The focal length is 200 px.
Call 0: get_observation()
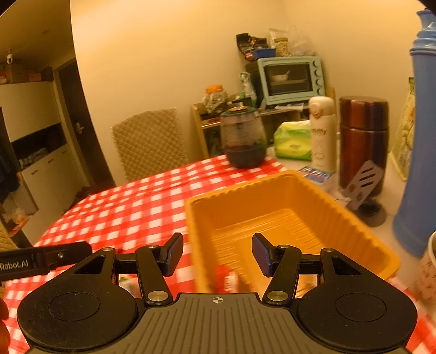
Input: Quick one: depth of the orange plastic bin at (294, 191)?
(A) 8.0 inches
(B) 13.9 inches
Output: (B)
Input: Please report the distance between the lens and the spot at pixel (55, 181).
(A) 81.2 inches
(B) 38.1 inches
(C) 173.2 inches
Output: (A)
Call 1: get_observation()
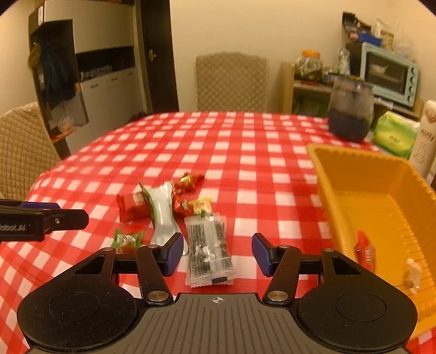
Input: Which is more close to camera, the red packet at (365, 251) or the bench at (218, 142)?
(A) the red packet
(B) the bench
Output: (A)
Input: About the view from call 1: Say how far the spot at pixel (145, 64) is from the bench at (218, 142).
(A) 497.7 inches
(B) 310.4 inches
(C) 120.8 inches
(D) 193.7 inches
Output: (C)
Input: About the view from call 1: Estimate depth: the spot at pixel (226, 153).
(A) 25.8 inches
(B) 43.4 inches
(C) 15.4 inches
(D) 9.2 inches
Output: (C)
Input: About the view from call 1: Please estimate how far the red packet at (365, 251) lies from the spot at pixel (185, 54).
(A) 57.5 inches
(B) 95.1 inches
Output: (A)
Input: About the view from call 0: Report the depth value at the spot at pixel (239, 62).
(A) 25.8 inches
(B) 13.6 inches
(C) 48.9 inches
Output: (C)
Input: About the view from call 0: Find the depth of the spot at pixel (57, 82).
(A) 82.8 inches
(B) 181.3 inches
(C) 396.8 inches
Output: (A)
